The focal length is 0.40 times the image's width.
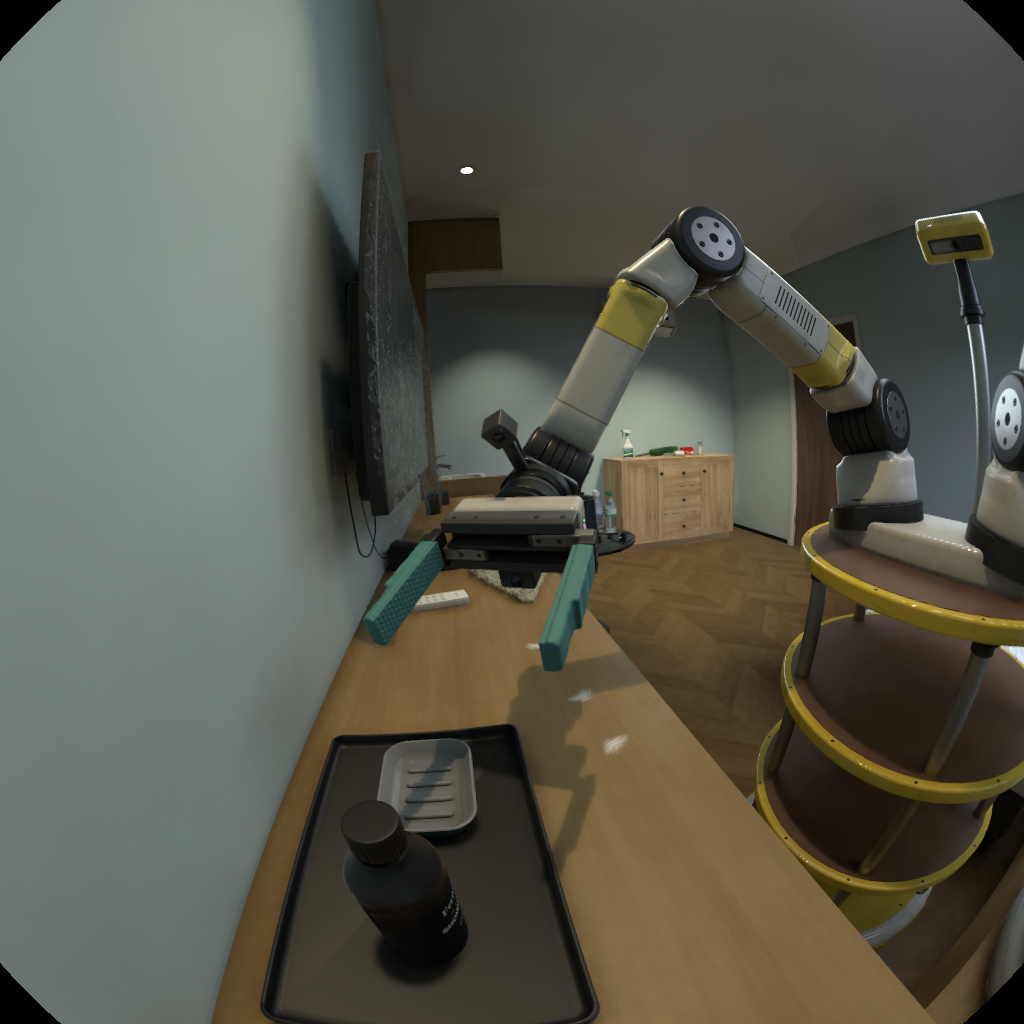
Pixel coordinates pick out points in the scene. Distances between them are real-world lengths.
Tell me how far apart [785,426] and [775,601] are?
1.958m

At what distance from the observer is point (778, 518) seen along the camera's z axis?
3.518 metres

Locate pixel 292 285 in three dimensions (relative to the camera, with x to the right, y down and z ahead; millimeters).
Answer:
(-308, -318, 460)

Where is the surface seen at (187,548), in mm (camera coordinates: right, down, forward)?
(-248, 28, 246)

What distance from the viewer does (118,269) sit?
0.141 meters

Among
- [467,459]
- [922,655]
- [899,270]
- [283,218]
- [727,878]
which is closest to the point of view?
[727,878]

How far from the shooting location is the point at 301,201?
44.2 cm

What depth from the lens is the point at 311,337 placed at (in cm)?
55.9

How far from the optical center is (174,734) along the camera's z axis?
0.599ft

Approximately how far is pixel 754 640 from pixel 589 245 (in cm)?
295.6

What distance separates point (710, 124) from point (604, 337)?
1.975 meters

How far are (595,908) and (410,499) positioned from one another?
70.93 inches

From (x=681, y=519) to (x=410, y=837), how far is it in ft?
12.785

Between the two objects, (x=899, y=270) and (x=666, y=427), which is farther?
(x=666, y=427)

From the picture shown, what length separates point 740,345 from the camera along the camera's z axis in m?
3.718

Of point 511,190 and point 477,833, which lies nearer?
point 477,833

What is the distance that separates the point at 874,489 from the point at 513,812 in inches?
24.79

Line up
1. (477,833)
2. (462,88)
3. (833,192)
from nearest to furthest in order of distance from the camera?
1. (477,833)
2. (462,88)
3. (833,192)

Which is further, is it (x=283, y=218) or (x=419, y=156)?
(x=419, y=156)

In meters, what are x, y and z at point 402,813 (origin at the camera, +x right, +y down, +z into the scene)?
(-0.098, 0.271, 0.291)

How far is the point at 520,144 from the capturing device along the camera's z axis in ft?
4.791

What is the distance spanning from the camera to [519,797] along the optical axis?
1.045ft

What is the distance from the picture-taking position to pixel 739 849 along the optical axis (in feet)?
0.714
